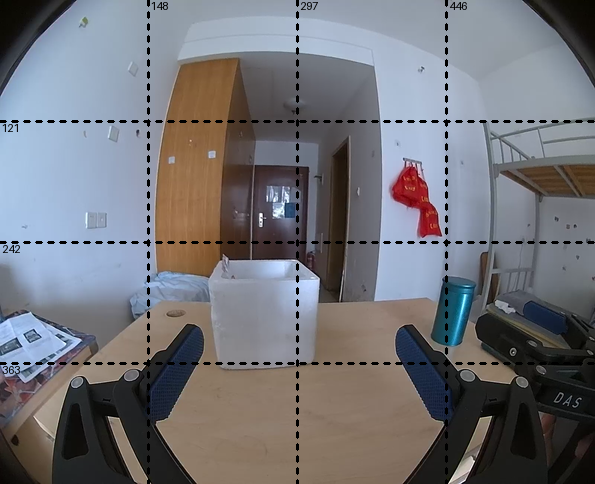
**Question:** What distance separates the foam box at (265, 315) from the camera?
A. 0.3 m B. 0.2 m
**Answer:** A

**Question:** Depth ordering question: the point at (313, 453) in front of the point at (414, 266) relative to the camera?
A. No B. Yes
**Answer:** B

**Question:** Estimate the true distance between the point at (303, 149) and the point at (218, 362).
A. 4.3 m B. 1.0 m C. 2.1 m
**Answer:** A

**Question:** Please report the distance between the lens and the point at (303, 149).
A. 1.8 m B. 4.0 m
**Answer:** B

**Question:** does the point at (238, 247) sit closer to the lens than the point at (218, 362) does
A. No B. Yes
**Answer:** A

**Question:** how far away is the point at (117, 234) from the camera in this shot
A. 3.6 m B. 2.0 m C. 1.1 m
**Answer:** C

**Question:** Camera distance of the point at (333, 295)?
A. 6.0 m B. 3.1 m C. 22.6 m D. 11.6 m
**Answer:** B

